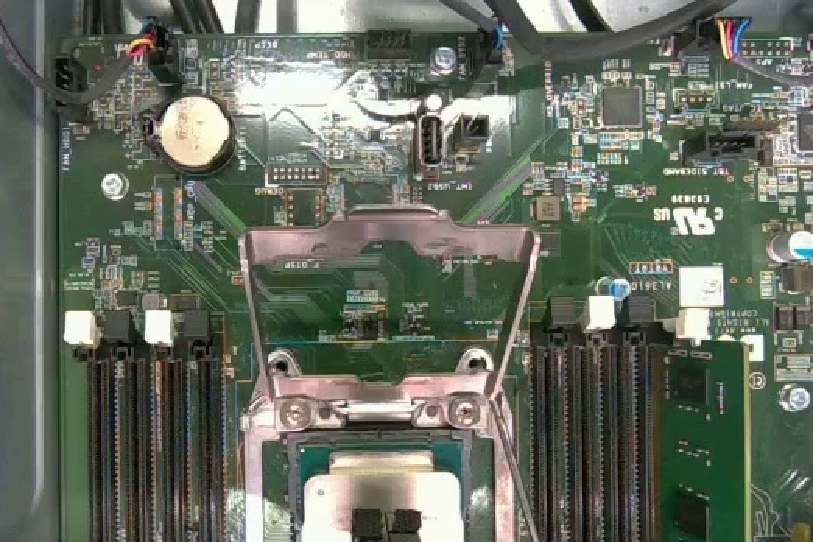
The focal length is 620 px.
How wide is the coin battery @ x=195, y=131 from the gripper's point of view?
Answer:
Approx. 0.8 in.
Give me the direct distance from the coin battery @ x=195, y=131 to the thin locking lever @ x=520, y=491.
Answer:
Approx. 5.3 in.
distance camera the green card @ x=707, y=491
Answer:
Approx. 6.0 in.
